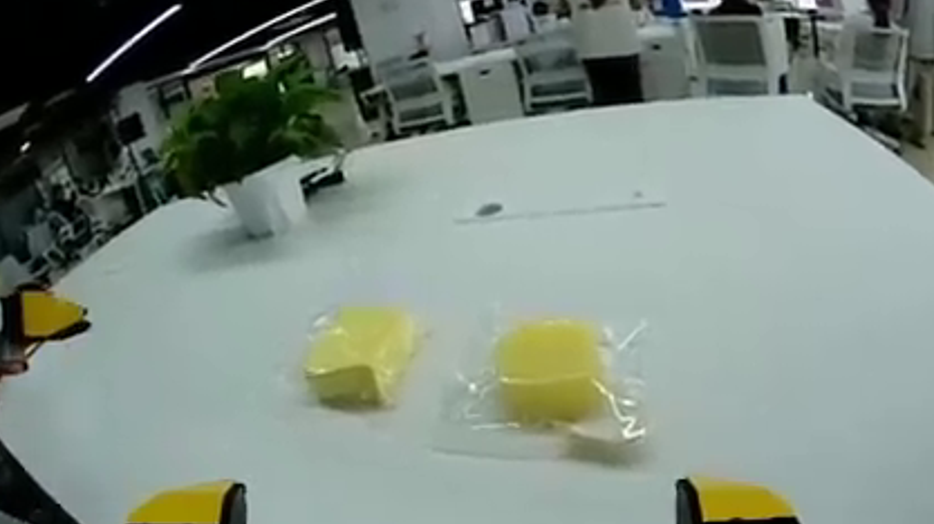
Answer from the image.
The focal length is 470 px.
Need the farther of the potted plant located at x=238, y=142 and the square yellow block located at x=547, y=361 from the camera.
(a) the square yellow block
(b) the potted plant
b
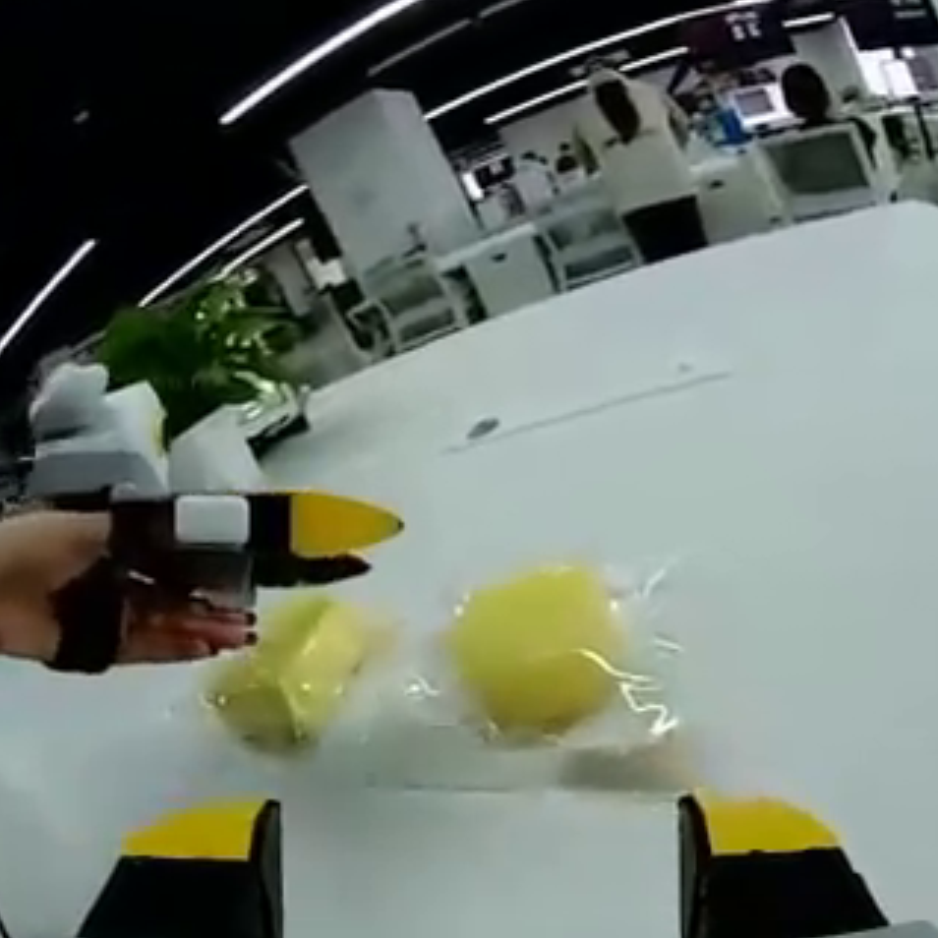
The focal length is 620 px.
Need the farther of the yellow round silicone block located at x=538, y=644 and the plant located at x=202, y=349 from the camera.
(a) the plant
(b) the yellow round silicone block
a
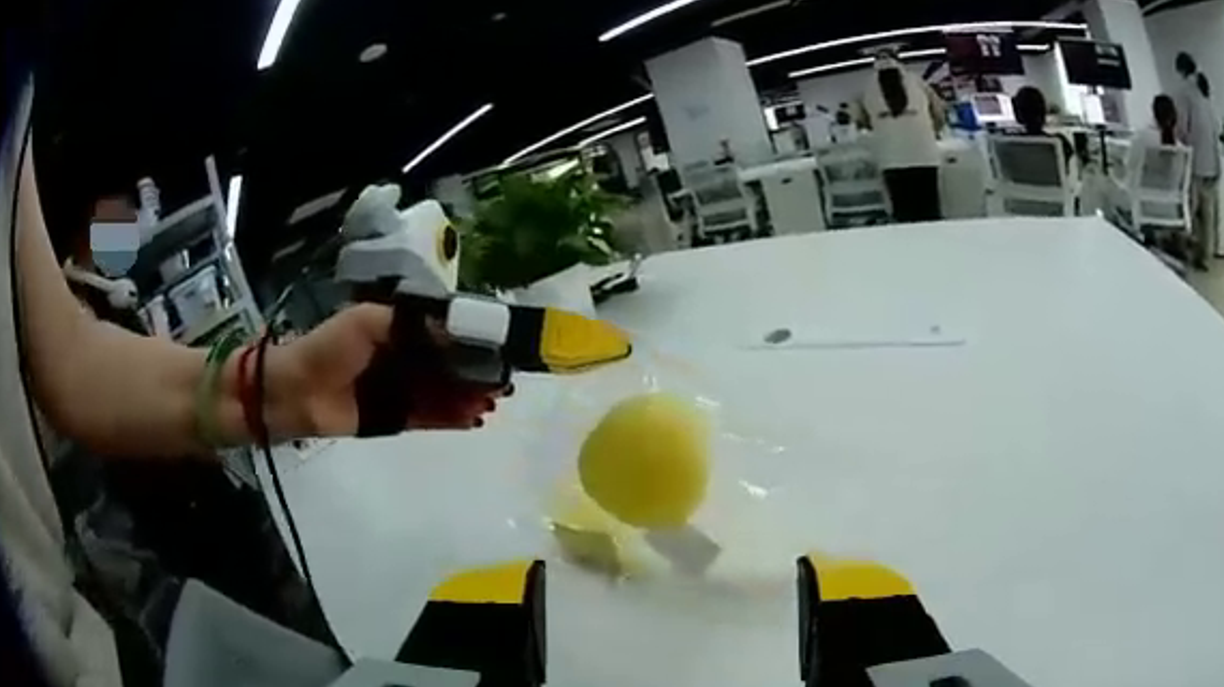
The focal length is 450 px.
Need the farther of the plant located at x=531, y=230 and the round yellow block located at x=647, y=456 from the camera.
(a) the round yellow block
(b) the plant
b
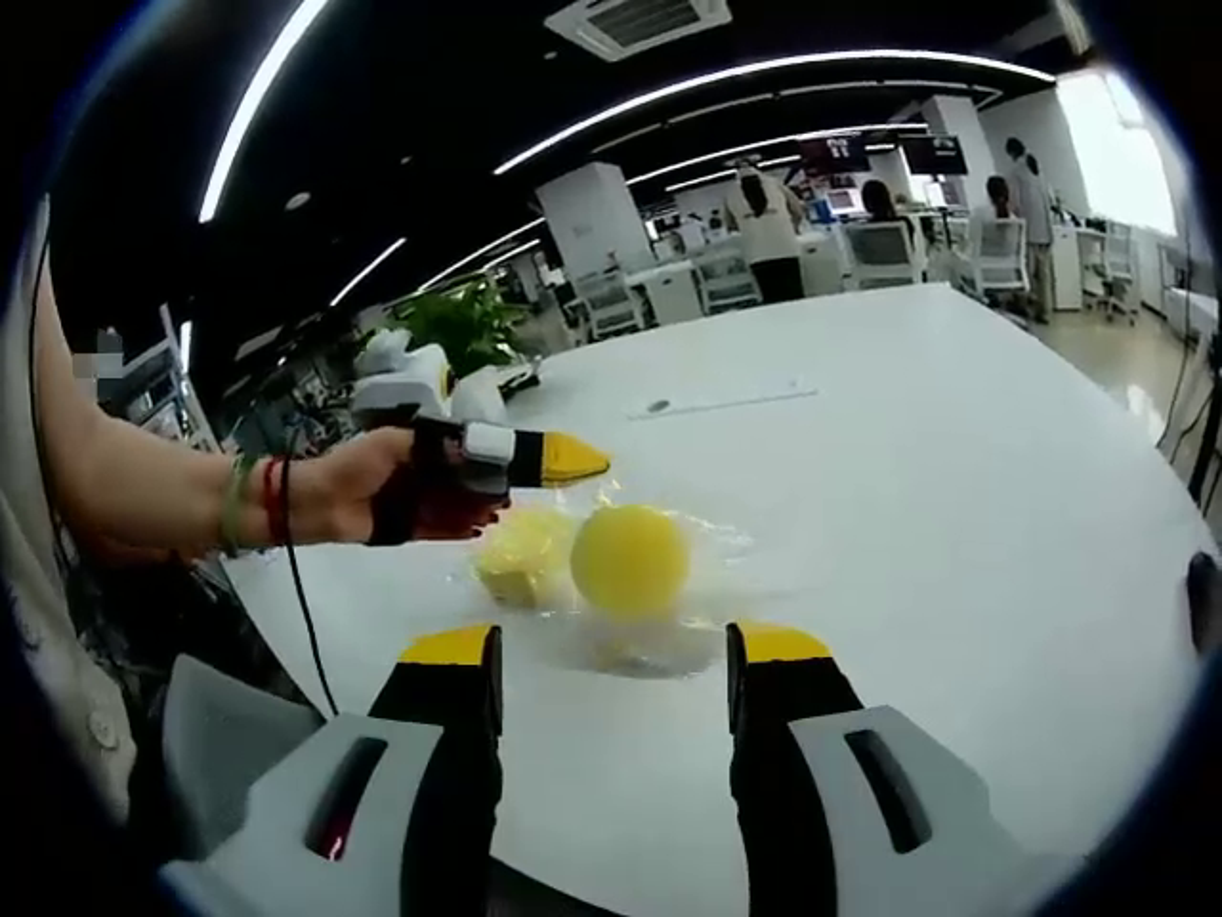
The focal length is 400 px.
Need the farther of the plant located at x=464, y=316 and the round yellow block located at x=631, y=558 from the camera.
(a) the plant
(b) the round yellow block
a
